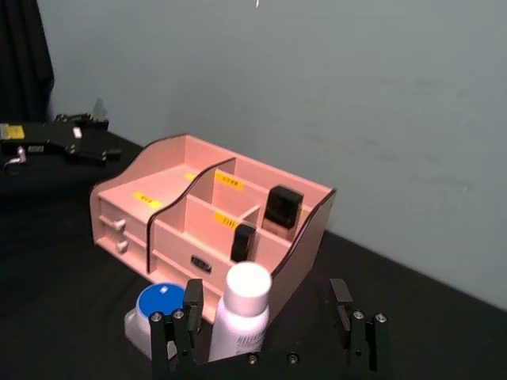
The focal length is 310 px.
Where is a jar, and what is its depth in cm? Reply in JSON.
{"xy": [159, 297], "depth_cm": 32.1}
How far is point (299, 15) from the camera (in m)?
0.515
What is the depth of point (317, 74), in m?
0.529
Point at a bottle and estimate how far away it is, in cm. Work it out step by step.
Position in the image: (242, 313)
Edges: (217, 308), (268, 318)
Apparent size = √((268 - 217)² + (318 - 308)²) = 52 px
Actual size ≈ 4.1 cm
Depth = focal length × actual size / apparent size = 310 × 4.1 / 52 = 24.4 cm
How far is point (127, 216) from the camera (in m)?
0.407
